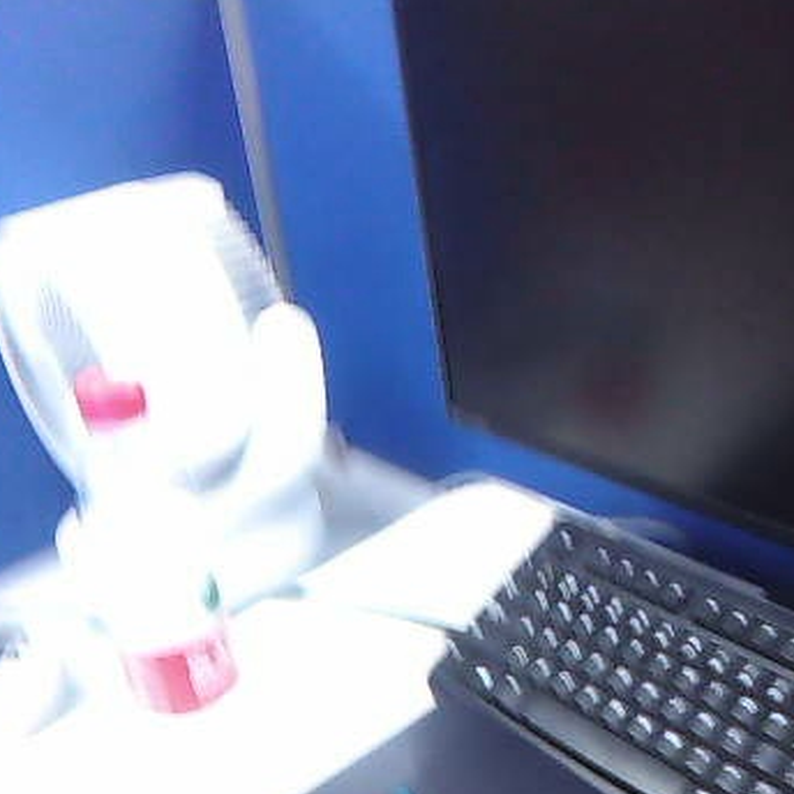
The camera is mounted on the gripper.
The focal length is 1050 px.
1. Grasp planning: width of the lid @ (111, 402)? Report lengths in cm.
3.0
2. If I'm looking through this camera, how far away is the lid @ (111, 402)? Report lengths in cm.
51.0
